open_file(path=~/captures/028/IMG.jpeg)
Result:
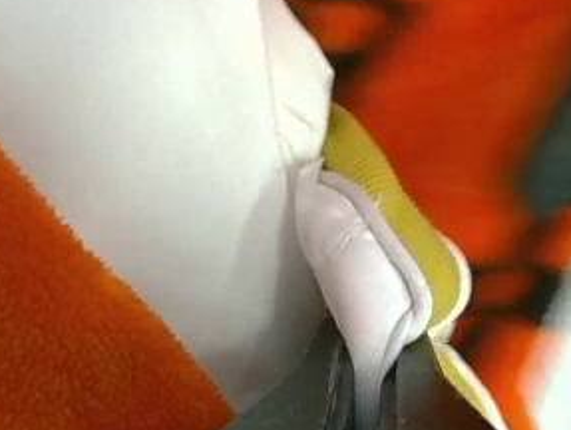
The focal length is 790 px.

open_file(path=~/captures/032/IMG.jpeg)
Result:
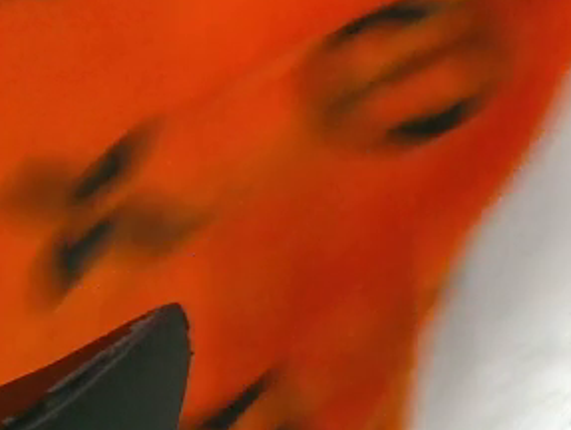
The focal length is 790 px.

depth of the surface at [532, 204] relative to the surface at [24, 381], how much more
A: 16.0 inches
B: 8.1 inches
B
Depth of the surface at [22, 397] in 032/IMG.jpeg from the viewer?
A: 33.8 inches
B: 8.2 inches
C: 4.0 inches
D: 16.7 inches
C
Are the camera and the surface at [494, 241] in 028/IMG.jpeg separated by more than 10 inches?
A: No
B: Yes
A
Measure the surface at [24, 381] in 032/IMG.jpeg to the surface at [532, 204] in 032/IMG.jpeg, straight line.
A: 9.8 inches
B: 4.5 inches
A
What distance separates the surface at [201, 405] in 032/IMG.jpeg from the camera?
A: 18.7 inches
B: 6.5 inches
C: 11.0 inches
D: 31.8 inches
C
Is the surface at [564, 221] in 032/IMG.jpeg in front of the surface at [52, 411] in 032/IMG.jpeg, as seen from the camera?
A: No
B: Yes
A
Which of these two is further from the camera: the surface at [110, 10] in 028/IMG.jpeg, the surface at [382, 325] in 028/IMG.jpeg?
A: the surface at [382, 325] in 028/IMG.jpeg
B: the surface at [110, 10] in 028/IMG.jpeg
B
